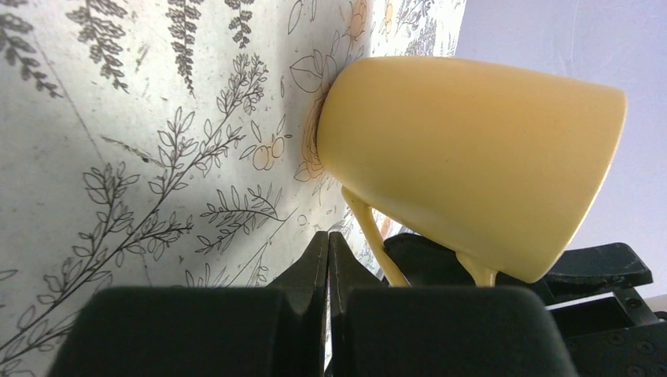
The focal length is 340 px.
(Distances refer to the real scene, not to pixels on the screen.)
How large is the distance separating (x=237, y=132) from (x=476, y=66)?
0.298 ft

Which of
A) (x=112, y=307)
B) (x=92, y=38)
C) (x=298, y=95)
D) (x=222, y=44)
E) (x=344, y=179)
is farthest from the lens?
(x=344, y=179)

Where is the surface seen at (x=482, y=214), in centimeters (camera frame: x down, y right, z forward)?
(0.8, 5.1, 11.6)

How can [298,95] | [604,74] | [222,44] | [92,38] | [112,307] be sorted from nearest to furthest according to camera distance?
[112,307] → [92,38] → [222,44] → [298,95] → [604,74]

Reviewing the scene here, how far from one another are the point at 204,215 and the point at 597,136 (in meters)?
0.119

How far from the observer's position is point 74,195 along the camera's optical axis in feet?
0.218

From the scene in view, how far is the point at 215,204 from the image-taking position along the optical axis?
0.106m

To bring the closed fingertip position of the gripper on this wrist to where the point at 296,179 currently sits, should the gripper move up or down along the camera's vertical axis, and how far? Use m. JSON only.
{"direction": "up", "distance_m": 0.024}

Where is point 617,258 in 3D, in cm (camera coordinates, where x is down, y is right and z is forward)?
(3.3, 13.9, 16.5)

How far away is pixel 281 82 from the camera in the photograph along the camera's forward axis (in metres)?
0.119

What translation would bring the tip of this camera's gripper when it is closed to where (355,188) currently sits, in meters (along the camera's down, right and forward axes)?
(-0.021, 0.011, 0.002)

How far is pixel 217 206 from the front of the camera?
0.107 m

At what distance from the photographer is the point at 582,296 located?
163 mm

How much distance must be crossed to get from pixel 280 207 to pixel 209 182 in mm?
46

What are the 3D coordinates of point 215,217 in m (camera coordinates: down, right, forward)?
(0.008, -0.038, 0.108)

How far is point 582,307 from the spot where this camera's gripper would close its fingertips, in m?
0.139

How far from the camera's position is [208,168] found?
0.324 ft

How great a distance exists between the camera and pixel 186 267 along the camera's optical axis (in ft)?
0.333

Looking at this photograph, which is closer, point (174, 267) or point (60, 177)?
point (60, 177)

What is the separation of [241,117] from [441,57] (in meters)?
0.085

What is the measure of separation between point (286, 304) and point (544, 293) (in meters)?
0.165

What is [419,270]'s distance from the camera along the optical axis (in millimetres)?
166

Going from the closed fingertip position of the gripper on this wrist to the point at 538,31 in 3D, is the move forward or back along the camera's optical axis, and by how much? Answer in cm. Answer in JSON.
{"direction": "forward", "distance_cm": 30.3}

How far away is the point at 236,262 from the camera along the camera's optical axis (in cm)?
12.6

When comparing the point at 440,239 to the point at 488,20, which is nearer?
the point at 440,239

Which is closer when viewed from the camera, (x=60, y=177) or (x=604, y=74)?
(x=60, y=177)

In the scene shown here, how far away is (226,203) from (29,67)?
0.063 metres
